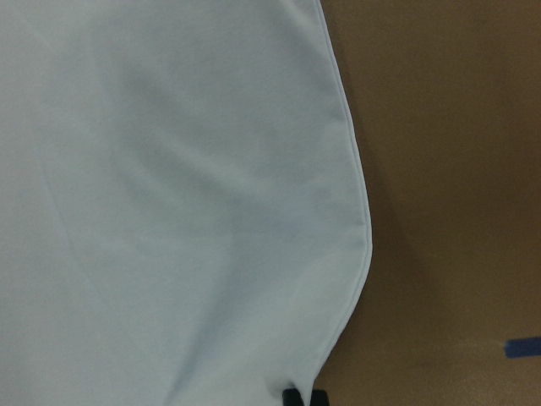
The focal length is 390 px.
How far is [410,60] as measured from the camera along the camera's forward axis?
0.214 m

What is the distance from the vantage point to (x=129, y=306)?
24.5 centimetres

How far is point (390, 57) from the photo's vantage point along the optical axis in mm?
215

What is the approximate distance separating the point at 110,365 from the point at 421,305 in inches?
7.67

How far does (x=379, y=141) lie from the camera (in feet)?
0.714

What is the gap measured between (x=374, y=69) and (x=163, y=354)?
21.1 centimetres

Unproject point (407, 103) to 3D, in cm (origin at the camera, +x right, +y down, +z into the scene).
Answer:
(7.5, -5.4, 21.5)

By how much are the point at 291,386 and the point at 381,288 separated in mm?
74

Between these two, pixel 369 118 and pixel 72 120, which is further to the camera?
pixel 72 120

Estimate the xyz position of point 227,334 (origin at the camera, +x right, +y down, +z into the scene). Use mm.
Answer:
(-26, 80, 235)

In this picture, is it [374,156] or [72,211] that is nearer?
[374,156]

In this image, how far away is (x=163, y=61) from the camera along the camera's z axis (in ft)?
0.775

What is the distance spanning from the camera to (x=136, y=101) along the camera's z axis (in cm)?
24.0

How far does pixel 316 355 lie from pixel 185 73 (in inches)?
6.91

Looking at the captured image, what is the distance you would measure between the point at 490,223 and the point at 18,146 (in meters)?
0.291

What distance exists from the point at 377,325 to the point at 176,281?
0.122 metres

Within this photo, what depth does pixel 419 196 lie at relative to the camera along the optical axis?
0.215 metres

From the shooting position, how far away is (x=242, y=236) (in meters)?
0.232

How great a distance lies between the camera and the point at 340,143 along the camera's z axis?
22.0 cm

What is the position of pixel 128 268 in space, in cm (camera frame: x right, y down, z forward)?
(-9.0, 4.2, 24.5)

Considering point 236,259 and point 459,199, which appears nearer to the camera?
point 459,199
